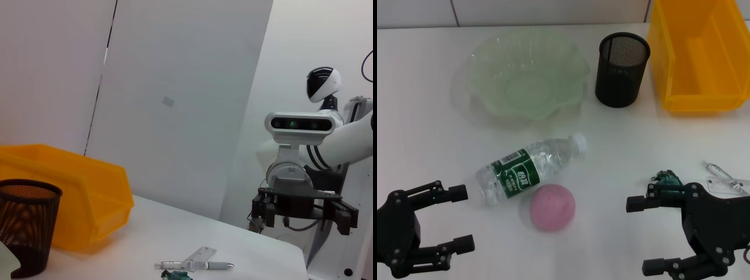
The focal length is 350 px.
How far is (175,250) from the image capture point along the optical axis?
639 millimetres

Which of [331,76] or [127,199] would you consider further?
[331,76]

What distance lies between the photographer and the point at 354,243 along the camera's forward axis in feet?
6.33

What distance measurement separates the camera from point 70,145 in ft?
2.99

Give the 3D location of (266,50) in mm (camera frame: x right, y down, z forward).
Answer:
(542, -594, 2323)

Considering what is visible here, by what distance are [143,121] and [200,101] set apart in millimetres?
161

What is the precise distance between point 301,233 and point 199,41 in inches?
72.84

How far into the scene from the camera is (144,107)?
3.110 ft

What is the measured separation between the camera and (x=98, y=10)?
0.87m

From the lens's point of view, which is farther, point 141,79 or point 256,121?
point 256,121

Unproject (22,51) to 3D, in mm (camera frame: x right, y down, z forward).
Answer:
(-294, -166, 662)

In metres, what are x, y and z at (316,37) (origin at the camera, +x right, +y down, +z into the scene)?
(0.848, -0.666, 2.279)

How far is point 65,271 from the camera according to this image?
0.49m

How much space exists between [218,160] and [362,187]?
1.32m

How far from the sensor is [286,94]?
2.32m

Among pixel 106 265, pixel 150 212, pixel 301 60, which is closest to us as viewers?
pixel 106 265

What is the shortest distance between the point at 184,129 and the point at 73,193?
0.45 metres

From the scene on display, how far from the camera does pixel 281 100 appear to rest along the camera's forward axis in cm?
233.0

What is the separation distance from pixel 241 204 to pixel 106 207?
1.90 metres

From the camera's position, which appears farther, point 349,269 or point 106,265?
point 349,269

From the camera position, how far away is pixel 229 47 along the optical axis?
0.90m

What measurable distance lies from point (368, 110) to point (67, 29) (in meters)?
1.68

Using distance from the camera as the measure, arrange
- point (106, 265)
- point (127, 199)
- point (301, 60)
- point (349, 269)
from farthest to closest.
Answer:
point (301, 60) > point (349, 269) > point (127, 199) > point (106, 265)
